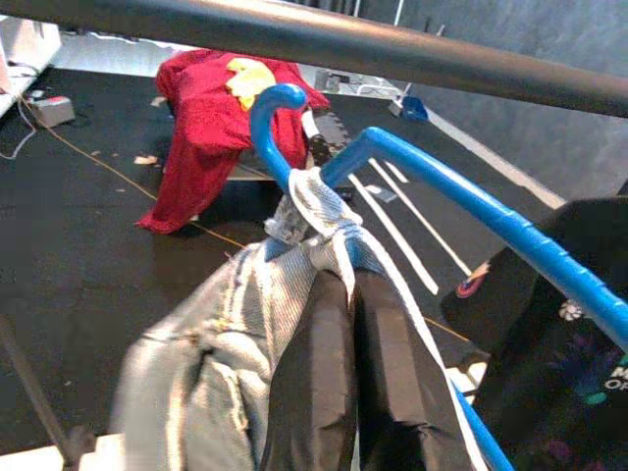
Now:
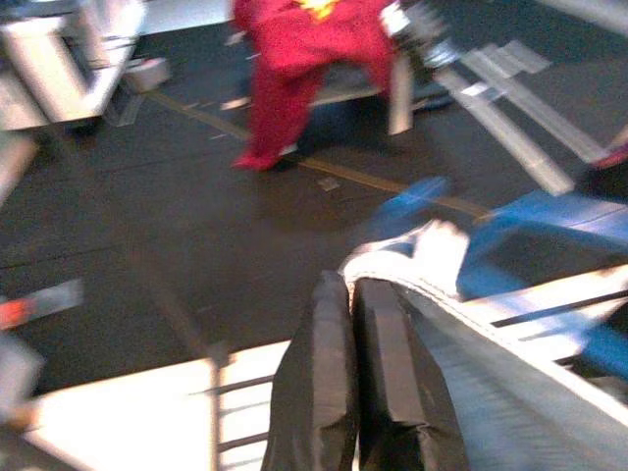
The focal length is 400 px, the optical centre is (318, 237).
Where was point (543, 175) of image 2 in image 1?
[420, 276]
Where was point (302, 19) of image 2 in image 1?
[231, 104]
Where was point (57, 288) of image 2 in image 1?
out of view
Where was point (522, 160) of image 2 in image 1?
[405, 260]
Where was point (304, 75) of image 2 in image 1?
[224, 154]
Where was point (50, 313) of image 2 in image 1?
out of view
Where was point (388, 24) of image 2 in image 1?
[306, 126]
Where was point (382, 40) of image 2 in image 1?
[299, 139]
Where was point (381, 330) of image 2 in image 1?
on the gripper
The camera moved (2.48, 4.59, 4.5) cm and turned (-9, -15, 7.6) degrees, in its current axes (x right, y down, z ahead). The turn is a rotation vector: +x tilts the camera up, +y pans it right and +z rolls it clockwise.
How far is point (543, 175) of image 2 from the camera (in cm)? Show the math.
In image 1: (420, 276)
Lens distortion: small
Without the rotation = (420, 276) rotated by (9, 15, -7.6) degrees = (543, 191)
Disparity in y = 191 - 175 = 16 px
Pixels from centre = 191 - 237 = -46 px
Depth = (focal length · move down - pixels from centre · move ahead) / disparity = (400 · 4.59 - (-46) · 4.5) / 16 = (1836 - (-207)) / 16 = 2043 / 16 = 127.7 cm
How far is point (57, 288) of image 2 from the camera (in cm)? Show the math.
In image 1: out of view, so can't triangulate
Estimated depth ≈ 112.5 cm
